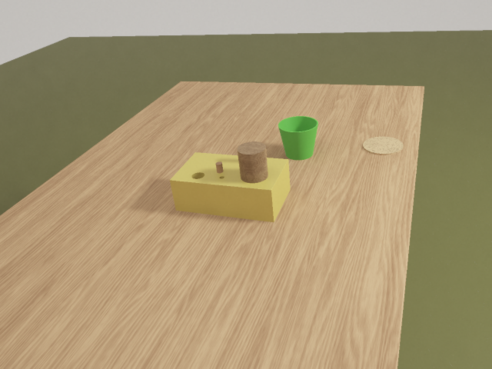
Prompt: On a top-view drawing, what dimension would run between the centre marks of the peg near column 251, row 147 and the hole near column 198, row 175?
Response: 112 mm

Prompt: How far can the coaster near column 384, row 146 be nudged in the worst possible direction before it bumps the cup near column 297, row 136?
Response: 116 mm

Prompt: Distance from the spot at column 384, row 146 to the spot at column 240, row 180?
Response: 401 mm

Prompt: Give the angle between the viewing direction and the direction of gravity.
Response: 60 degrees

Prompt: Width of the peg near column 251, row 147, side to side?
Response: 53 mm

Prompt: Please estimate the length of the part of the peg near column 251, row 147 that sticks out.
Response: 60 mm

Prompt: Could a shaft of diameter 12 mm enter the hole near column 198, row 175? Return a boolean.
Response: true

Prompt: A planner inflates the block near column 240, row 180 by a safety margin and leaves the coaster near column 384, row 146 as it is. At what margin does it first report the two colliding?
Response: 235 mm

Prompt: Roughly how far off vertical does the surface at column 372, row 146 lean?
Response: 90 degrees

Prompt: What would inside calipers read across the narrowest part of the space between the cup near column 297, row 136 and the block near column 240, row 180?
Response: 115 mm

